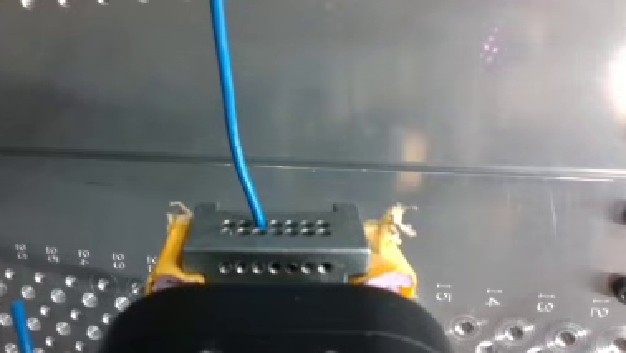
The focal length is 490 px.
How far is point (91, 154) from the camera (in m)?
0.245
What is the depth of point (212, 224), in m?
0.126
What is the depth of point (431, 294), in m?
0.217
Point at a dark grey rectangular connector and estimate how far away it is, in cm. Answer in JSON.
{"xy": [310, 247], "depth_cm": 11.4}
